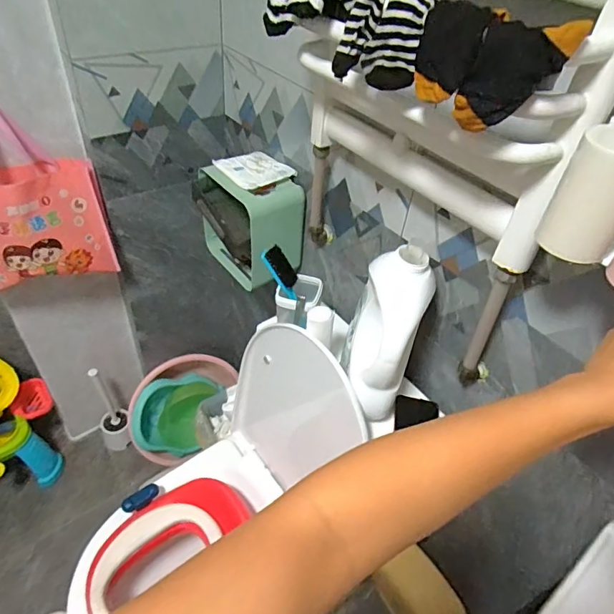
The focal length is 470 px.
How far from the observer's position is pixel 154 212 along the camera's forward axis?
3.559 ft

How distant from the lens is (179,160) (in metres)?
1.040

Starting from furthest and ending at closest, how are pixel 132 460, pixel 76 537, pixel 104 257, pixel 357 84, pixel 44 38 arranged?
pixel 132 460 > pixel 76 537 > pixel 104 257 > pixel 44 38 > pixel 357 84

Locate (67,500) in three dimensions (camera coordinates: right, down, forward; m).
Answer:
(-0.657, 0.532, 1.285)

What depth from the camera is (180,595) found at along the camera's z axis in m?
0.215

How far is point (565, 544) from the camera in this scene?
2.388ft

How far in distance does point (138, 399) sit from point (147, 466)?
23.8 cm

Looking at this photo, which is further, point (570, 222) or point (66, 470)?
point (66, 470)

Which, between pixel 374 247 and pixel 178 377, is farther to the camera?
pixel 178 377

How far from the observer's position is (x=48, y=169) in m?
0.936

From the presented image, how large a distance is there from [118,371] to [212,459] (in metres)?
0.473

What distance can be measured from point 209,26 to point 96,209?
42.9 cm

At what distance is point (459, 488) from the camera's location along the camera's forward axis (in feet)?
0.986

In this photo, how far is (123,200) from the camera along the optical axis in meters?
1.022

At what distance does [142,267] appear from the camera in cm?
116.1

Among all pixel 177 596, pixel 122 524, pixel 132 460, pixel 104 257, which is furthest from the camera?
pixel 132 460

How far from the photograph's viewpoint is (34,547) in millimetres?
1209

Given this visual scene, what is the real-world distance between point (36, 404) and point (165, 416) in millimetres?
339

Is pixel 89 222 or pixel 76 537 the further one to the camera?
pixel 76 537

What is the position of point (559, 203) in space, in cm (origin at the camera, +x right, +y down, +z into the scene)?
(24.1, -9.8, 44.6)

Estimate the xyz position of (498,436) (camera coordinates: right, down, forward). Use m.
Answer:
(0.125, 0.085, 0.305)

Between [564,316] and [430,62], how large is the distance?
0.368m

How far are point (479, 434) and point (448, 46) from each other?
33.6cm
